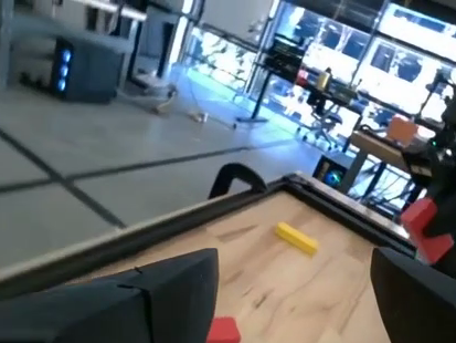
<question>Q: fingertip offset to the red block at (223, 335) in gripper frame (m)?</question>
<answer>left: 0.050 meters, down: 0.188 meters, forward: 0.190 meters</answer>
